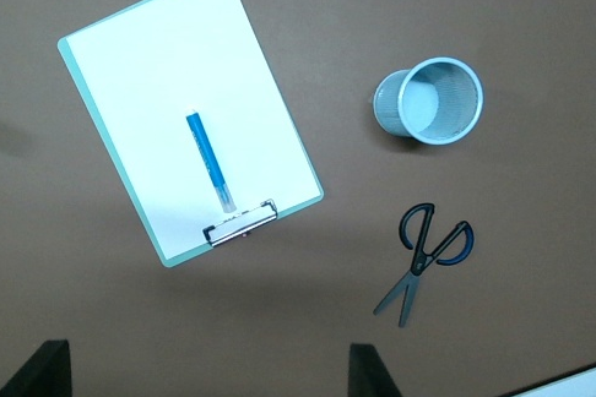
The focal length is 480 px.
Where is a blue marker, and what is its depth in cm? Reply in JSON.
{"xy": [195, 123], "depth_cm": 57.0}
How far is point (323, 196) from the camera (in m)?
0.595
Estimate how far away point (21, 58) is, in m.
0.571
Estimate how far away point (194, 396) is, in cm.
61.9
